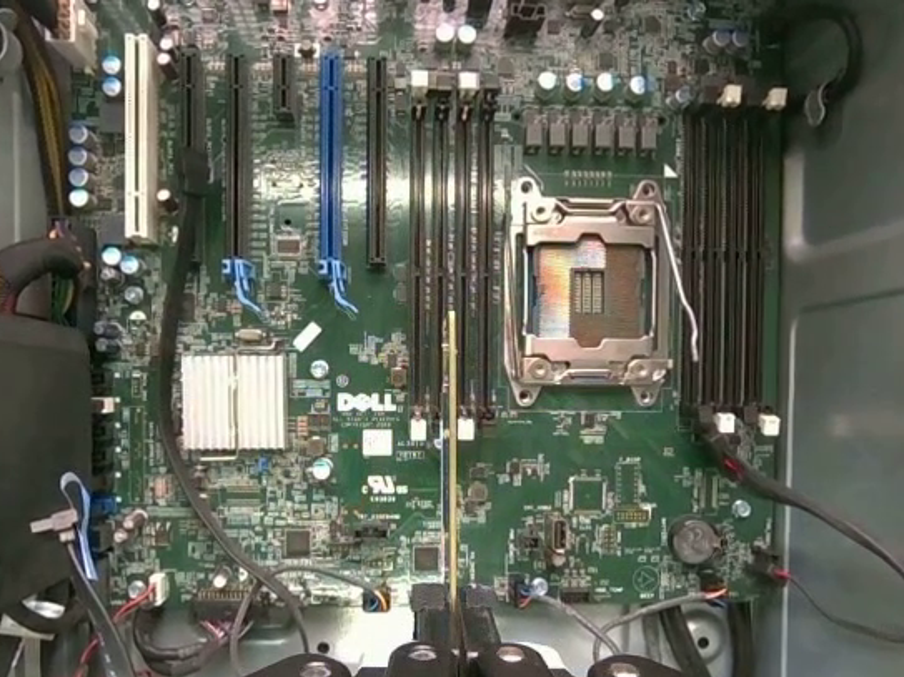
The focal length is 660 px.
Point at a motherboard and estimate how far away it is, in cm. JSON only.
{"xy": [478, 291], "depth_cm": 29.5}
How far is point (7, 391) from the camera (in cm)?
21.0
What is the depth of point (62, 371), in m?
0.24
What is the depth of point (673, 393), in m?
0.30
